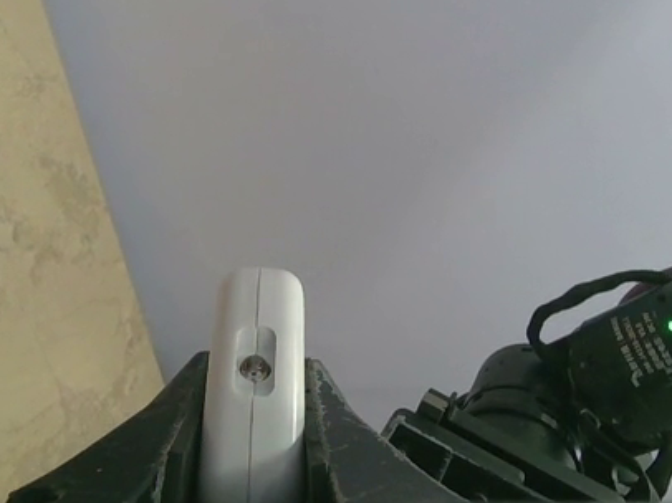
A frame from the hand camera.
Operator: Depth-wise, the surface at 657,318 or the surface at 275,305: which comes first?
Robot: The surface at 275,305
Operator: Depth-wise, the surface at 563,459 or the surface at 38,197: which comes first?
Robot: The surface at 563,459
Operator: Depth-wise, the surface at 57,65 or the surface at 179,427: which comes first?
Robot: The surface at 179,427
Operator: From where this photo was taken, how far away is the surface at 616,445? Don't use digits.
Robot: Twenty-nine centimetres
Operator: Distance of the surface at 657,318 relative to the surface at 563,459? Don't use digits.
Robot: Seven centimetres
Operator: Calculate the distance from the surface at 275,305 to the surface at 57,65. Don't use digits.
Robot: Seventy-one centimetres
